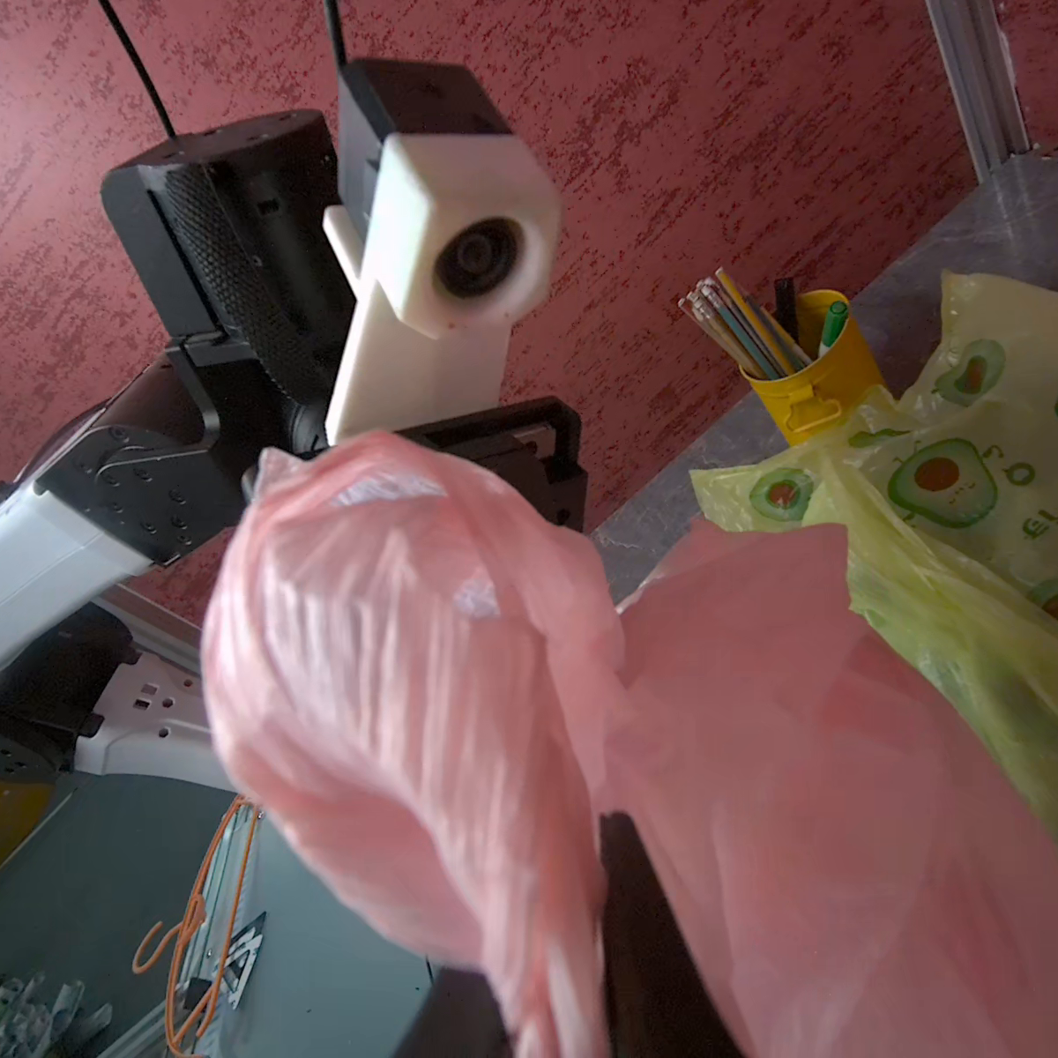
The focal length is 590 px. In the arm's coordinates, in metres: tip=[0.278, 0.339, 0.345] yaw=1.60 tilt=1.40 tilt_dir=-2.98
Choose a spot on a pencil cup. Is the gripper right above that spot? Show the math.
Pencil cup: at (813, 398)
Spot straight below the gripper: below the picture
Gap right in the picture ≈ 0.079 m
Gap up in the picture ≈ 0.376 m
Picture right, in the arm's axes = (cos(yaw), sin(yaw)) = (cos(1.60), sin(1.60)) = (-0.029, 1.000)
Picture up, in the arm's axes = (-sin(yaw), cos(yaw)) = (-1.000, -0.029)
Move = gap right × picture right + gap up × picture up = 0.079 × (-0.029, 1.000) + 0.376 × (-1.000, -0.029) = (-0.378, 0.068) m
Target = tip + move = (0.278, 0.339) + (-0.378, 0.068) = (-0.100, 0.407) m
Length of the move = √((-0.378)² + 0.068²) = 0.384 m
Lined up (within 0.02 m)? 0.384 ≥ 0.02, so no
